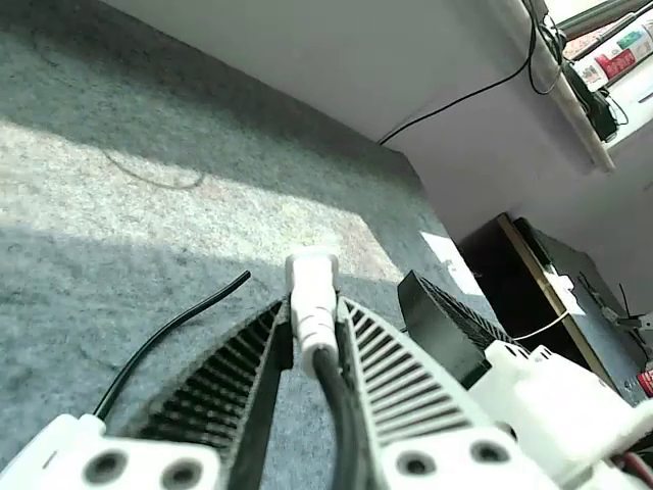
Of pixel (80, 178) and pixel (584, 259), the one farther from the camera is pixel (584, 259).
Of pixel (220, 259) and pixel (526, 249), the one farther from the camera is pixel (526, 249).
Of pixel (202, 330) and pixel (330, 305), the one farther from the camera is pixel (202, 330).
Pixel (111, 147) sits 31.0 centimeters from the camera.
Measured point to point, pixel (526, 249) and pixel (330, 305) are 119.8 centimeters apart.
